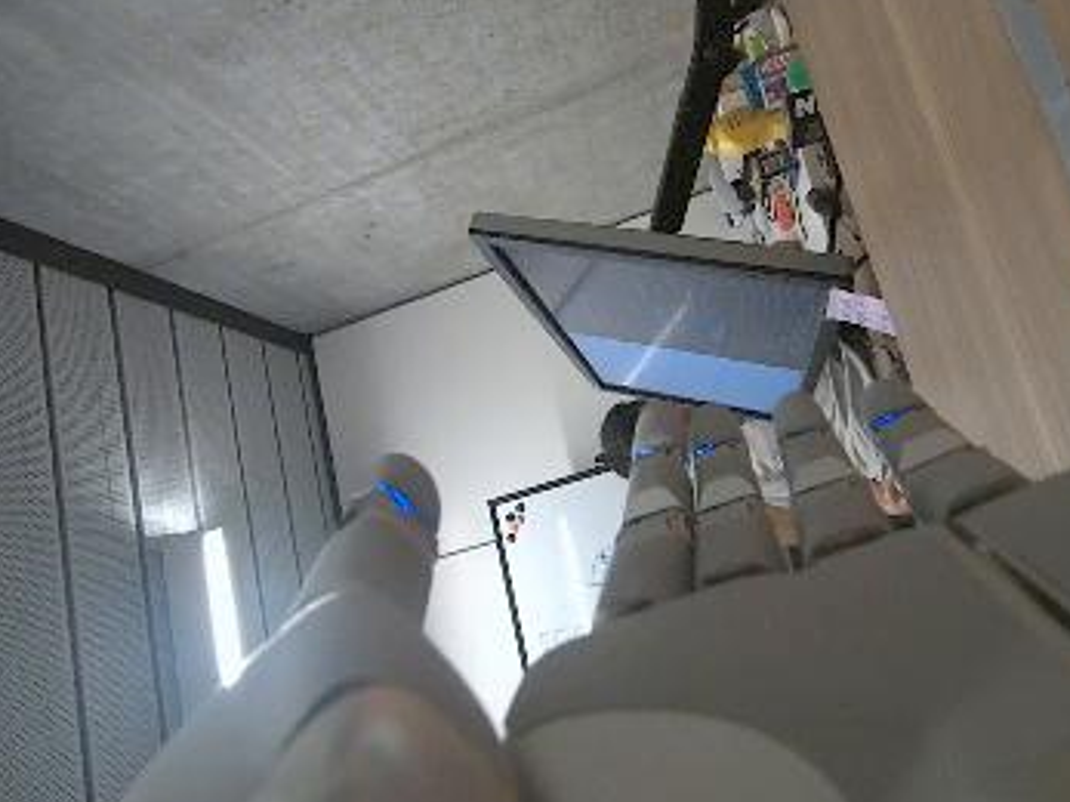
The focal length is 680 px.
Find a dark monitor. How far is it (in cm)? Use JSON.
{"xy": [686, 319], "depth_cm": 79.4}
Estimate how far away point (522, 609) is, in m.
2.075
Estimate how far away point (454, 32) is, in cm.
140.5
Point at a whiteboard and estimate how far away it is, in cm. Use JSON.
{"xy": [556, 522], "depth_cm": 208.7}
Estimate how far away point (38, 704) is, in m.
1.368
